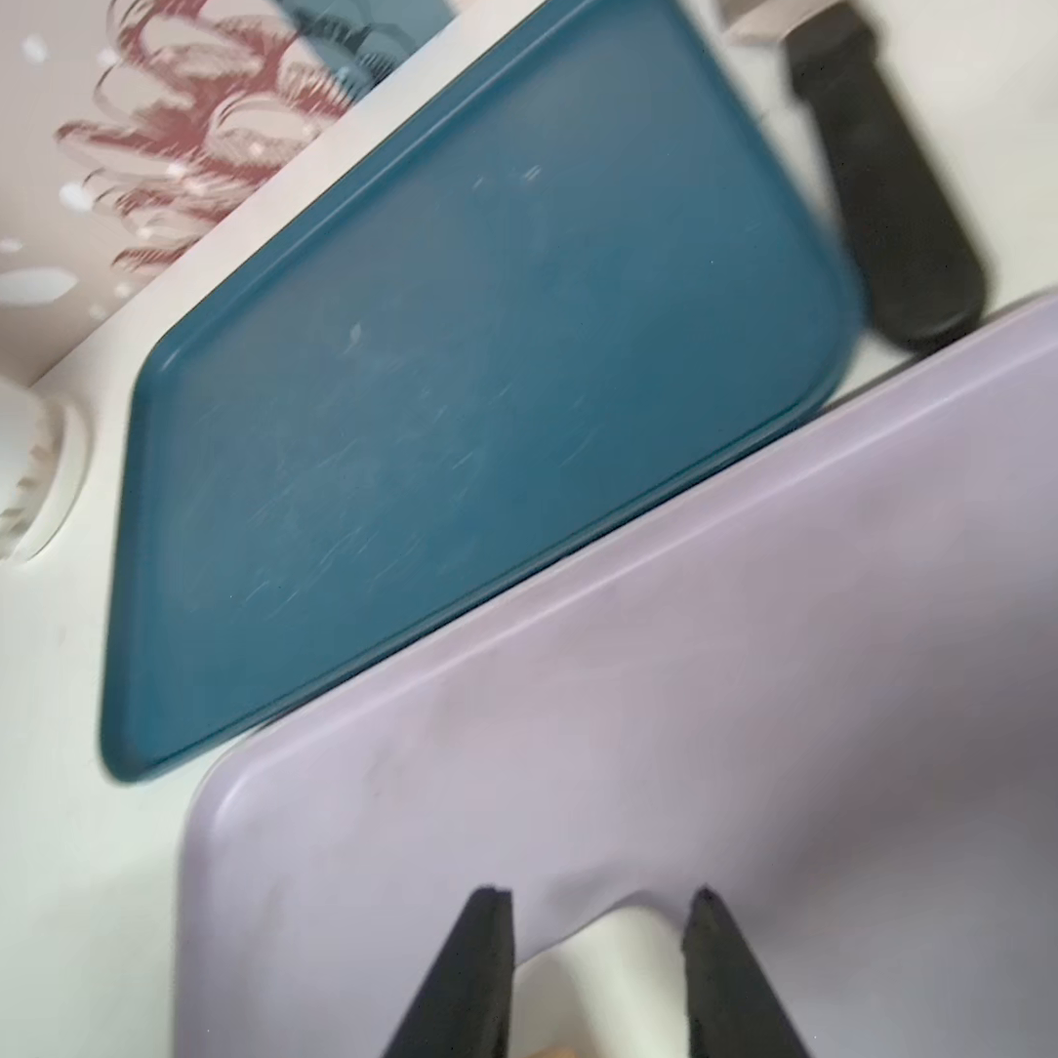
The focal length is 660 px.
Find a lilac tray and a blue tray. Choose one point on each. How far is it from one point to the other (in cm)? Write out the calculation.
Lilac tray: pixel (1041, 681), depth ≈ 15.7 cm
Blue tray: pixel (560, 303), depth ≈ 27.0 cm
Difference across the image ≈ 17.2 cm
Depth difference = 27.0 - 15.7 = 11.3 cm
Straight-line distance = √(difference across the image² + depth difference²) = √(17.2² + 11.3²) = 20.6 cm
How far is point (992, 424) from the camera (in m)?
0.180
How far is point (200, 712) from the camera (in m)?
0.303
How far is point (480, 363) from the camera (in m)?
0.280
